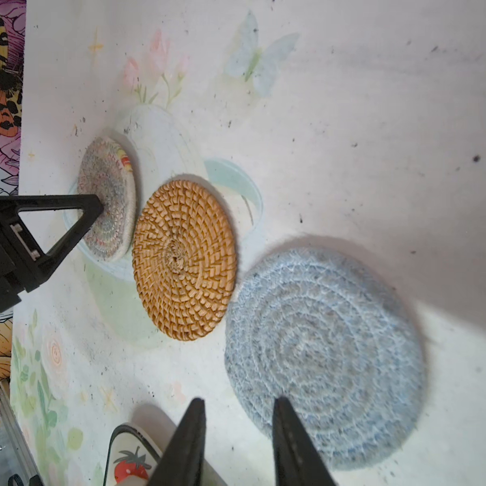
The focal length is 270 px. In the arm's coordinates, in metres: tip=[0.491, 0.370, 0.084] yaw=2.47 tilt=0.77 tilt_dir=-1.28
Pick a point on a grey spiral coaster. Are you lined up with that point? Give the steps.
Grey spiral coaster: at (324, 357)
Where the gripper would land if lowered straight down: (304, 356)
Offset right in the picture ≈ 0.010 m
Offset up in the picture ≈ 0.002 m
Picture right, in the arm's axes = (cos(yaw), sin(yaw)) = (cos(2.47), sin(2.47)) = (-0.783, 0.622)
Picture up, in the arm's axes = (-sin(yaw), cos(yaw)) = (-0.622, -0.783)
Move = offset right · picture right + offset up · picture up = 0.010 · (-0.783, 0.622) + 0.002 · (-0.622, -0.783) = (-0.009, 0.005) m
Goal = tip + move = (0.491, 0.370) + (-0.009, 0.005) = (0.482, 0.375) m
Distance to move = √((-0.009)² + 0.005²) = 0.010 m
Lined up (within 0.02 m)? 0.010 < 0.02, so yes
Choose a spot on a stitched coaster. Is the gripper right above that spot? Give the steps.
Stitched coaster: at (111, 176)
Where the gripper would land if lowered straight down: (304, 356)
Offset right in the picture ≈ -0.180 m
Offset up in the picture ≈ 0.109 m
Picture right, in the arm's axes = (cos(yaw), sin(yaw)) = (cos(2.47), sin(2.47)) = (-0.783, 0.622)
Picture up, in the arm's axes = (-sin(yaw), cos(yaw)) = (-0.622, -0.783)
Move = offset right · picture right + offset up · picture up = -0.180 · (-0.783, 0.622) + 0.109 · (-0.622, -0.783) = (0.073, -0.197) m
Goal = tip + move = (0.491, 0.370) + (0.073, -0.197) = (0.564, 0.173) m
Distance to move = √(0.073² + (-0.197)²) = 0.210 m
Lined up (within 0.02 m)? 0.210 ≥ 0.02, so no
